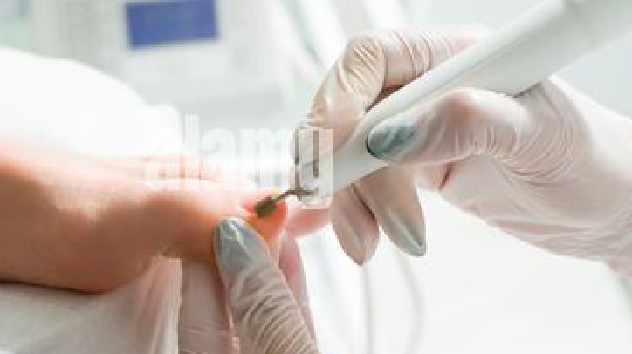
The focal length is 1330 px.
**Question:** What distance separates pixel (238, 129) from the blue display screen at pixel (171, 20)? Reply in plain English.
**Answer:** Straight line: 3.6 inches.

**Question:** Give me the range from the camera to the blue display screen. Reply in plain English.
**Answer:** Estimated at 37.1 inches.

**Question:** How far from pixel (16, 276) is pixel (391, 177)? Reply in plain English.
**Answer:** Around 7.8 inches, point to point.

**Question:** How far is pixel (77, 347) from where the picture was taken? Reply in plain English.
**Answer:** About 25.7 inches from the camera.

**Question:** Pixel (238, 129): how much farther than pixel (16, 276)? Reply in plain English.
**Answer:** Around 10.9 inches, I think.

